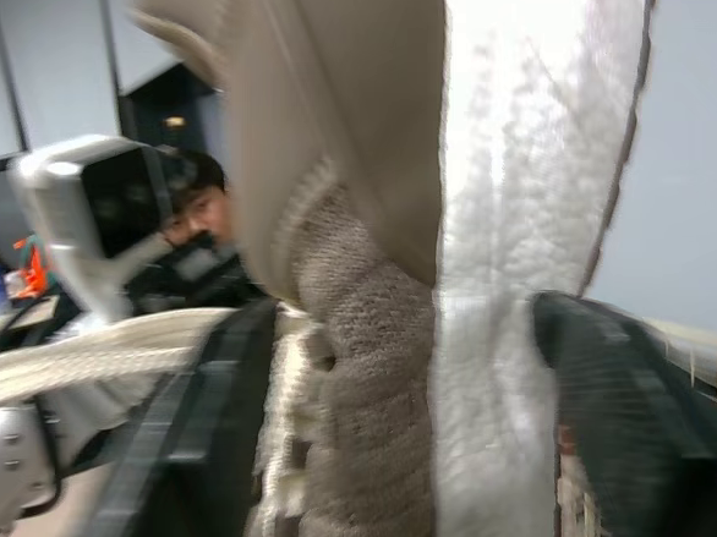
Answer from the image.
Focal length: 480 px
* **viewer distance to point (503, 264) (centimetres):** 9.5
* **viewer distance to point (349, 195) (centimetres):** 8.5
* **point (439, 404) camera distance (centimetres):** 9.7
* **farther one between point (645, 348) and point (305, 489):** point (305, 489)
